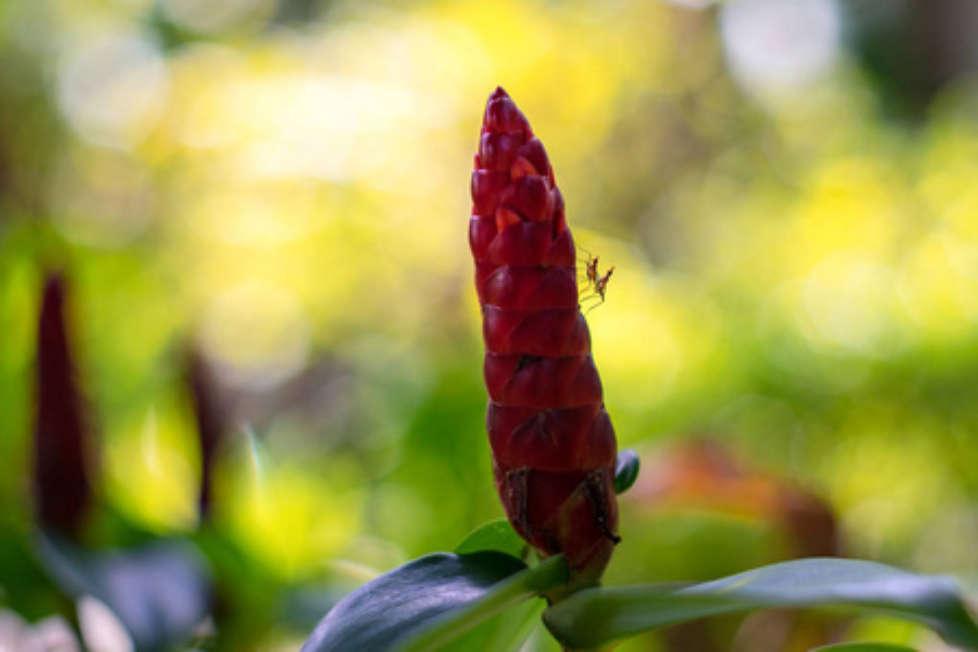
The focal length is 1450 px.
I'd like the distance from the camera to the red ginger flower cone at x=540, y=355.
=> The camera is 12.3 in from the red ginger flower cone at x=540, y=355.
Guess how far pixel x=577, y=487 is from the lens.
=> 12.4 in.
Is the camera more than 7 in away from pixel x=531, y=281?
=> Yes
